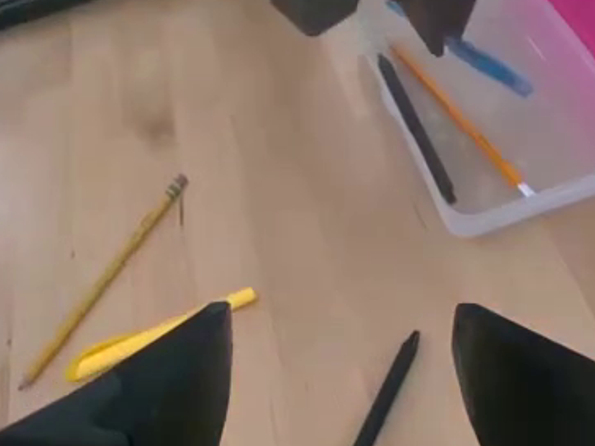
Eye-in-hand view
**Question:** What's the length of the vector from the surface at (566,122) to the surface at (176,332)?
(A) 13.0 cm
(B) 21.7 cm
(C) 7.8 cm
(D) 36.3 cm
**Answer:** D

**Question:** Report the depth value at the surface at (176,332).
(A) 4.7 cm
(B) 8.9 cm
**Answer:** B

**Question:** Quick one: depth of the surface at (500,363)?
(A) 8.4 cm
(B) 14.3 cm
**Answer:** A

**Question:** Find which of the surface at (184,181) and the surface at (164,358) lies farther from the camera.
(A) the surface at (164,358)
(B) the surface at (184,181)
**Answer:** B

